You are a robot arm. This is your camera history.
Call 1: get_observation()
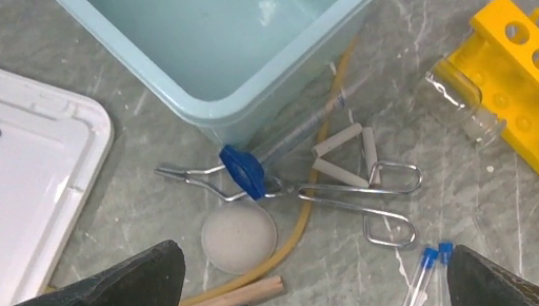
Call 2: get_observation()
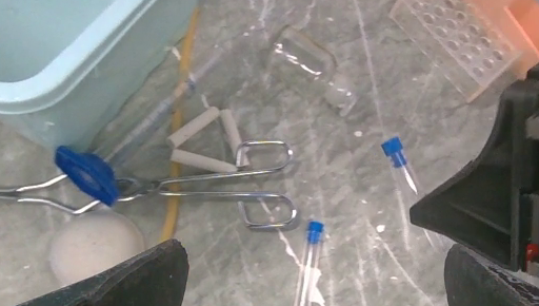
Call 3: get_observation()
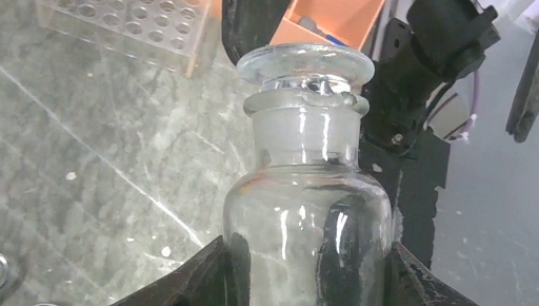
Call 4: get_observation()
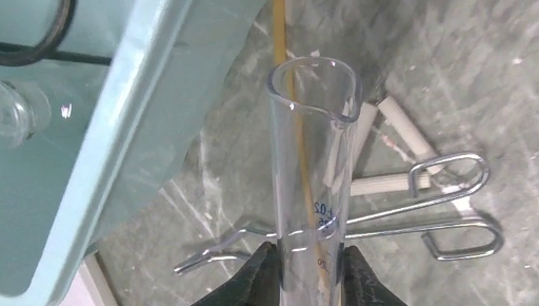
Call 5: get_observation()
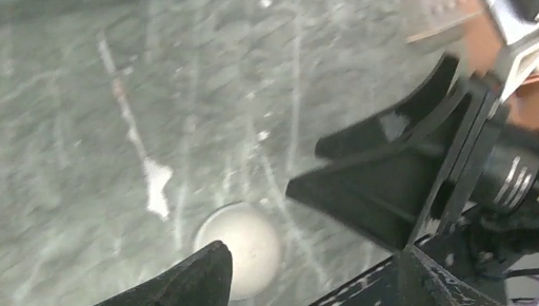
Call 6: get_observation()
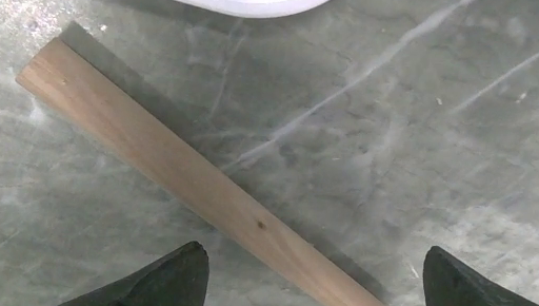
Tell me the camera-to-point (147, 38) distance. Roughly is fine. It's about 13 cm away.
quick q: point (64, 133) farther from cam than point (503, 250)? No.
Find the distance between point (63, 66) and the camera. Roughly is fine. 12 cm from the camera.
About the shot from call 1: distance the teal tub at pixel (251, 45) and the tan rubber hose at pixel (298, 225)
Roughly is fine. It comes to 18 cm.
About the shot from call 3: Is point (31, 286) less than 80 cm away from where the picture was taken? Yes.
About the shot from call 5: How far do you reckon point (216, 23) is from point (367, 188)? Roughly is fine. Best guess: 15 cm.
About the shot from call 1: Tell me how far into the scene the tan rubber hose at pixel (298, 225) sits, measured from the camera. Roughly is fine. It's roughly 40 cm from the lens.
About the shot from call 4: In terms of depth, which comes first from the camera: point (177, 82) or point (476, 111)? point (177, 82)
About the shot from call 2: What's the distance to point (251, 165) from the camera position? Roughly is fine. It's about 41 cm away.
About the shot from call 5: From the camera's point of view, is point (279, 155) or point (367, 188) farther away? Point (279, 155), I'd say.
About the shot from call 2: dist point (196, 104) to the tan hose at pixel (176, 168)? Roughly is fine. That's roughly 6 cm.
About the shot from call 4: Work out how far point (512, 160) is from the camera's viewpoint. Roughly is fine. 26 cm or so.
